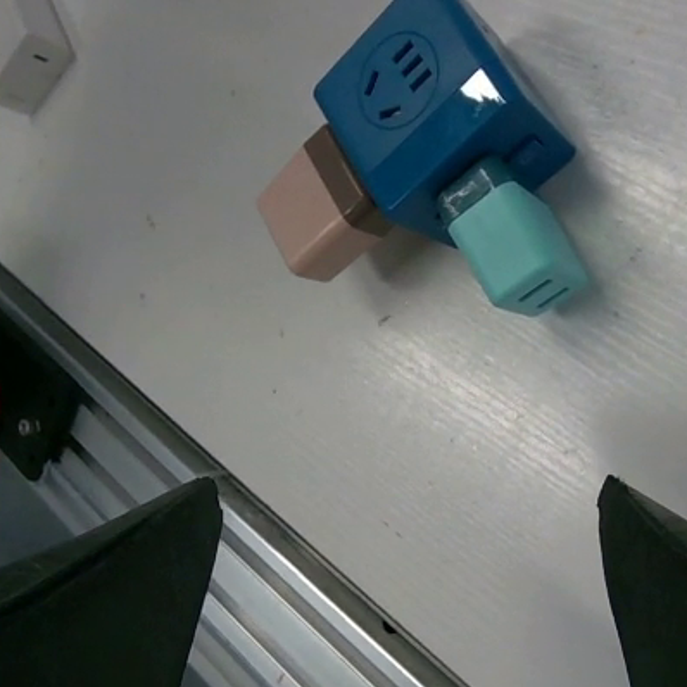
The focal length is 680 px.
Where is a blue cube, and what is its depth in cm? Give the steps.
Location: (425, 99)
Edges: (355, 170), (511, 62)
Apparent size = sqrt((511 - 355)^2 + (170 - 62)^2) = 190 px
Physical size ≈ 6.1 cm
Depth = focal length * physical size / apparent size = 680 * 6.1 / 190 = 21.8 cm
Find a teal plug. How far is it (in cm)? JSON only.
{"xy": [506, 232], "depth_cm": 21.4}
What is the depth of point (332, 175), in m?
0.25
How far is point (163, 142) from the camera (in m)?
0.36
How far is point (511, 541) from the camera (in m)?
0.27
